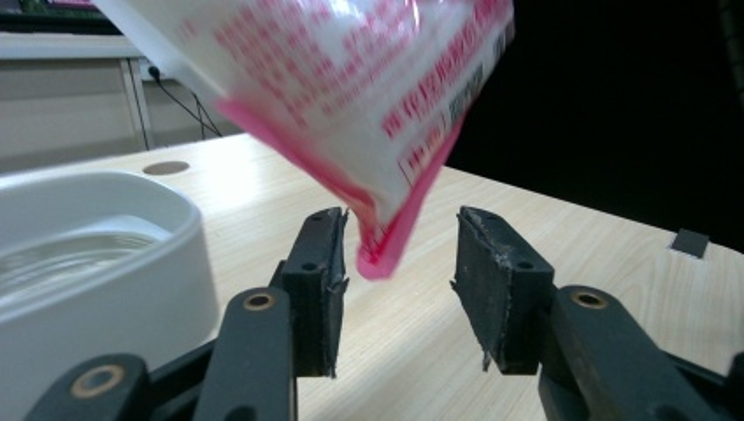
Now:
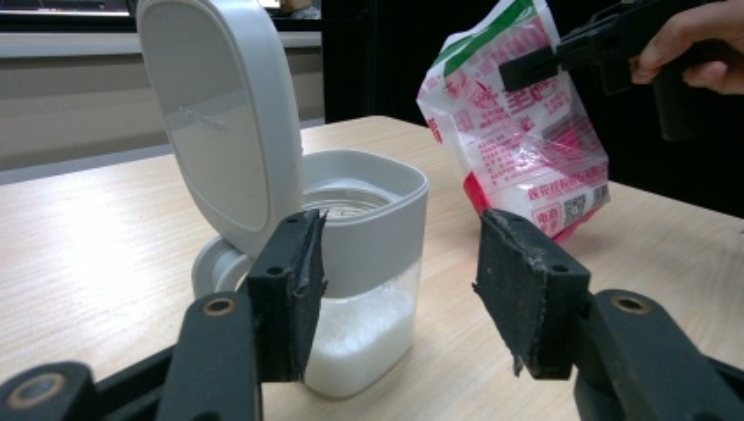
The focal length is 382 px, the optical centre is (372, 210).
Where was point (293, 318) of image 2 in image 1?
on the gripper
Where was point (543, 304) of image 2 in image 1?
on the gripper
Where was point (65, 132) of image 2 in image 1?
out of view
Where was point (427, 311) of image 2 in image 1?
hidden
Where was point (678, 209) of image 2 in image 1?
[605, 221]
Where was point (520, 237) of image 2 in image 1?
on the gripper
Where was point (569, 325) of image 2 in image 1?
on the gripper
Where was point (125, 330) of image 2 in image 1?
out of view
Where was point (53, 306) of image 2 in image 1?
out of view
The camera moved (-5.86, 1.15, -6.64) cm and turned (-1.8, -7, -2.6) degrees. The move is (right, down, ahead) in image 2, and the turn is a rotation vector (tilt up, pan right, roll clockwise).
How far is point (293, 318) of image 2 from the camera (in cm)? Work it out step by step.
Same point in image 1: it moves with the camera, so can't triangulate
Depth ≈ 7.2 cm
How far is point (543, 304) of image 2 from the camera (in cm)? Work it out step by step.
Same point in image 1: it moves with the camera, so can't triangulate
Depth ≈ 7.2 cm
